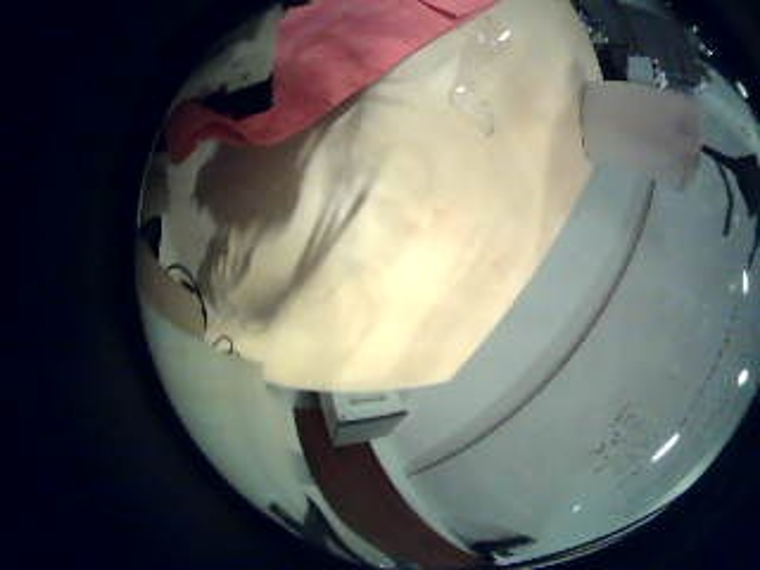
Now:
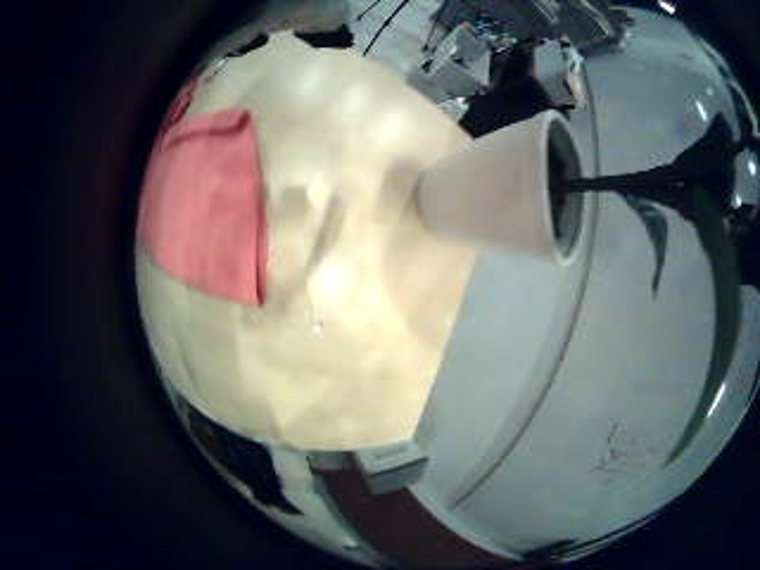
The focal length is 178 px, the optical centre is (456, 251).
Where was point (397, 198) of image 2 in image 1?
[573, 85]
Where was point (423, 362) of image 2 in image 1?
[525, 267]
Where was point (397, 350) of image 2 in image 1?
[523, 233]
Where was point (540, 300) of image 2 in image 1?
[583, 266]
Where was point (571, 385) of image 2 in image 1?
[593, 357]
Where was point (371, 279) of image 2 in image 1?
[548, 126]
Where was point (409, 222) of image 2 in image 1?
[574, 108]
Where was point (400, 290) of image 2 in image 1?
[555, 160]
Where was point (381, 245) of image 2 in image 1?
[561, 105]
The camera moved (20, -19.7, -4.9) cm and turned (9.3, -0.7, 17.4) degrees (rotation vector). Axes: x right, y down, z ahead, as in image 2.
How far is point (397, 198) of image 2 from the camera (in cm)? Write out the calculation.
Same point in image 1: (573, 85)
Lens distortion: too large to triangulate
Depth by eye ≈ 26.5 cm
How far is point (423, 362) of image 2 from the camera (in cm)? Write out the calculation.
Same point in image 1: (525, 267)
Lens distortion: too large to triangulate
Depth by eye ≈ 33.4 cm
